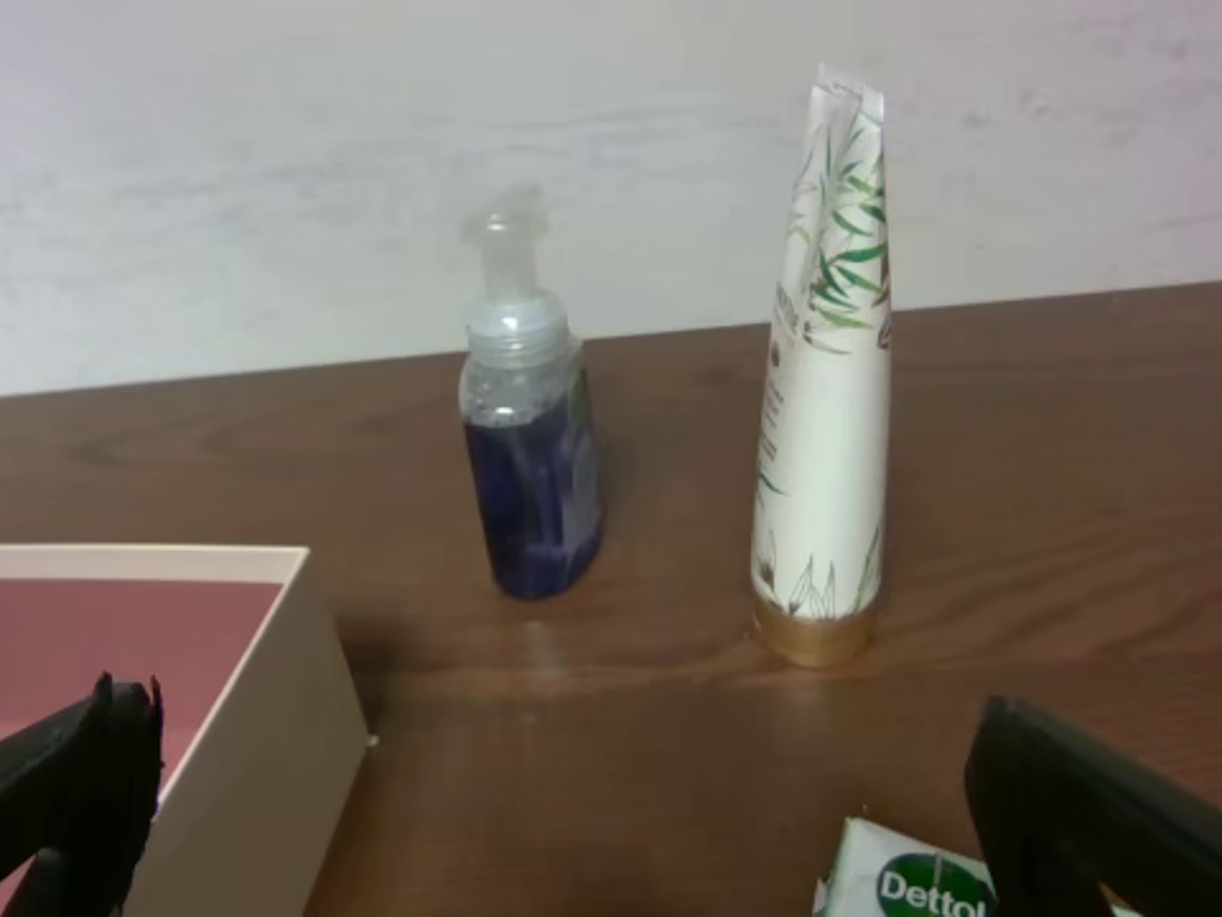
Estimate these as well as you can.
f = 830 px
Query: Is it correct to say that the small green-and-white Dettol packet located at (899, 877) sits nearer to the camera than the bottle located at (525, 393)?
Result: yes
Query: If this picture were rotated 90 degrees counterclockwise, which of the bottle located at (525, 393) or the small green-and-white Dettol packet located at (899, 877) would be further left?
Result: the bottle
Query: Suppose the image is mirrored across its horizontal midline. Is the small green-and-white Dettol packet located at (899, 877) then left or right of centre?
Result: right
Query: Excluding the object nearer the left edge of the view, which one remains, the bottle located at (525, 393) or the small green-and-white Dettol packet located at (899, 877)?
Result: the small green-and-white Dettol packet
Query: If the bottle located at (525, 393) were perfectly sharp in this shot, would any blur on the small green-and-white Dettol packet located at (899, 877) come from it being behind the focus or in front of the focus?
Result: in front of the focus
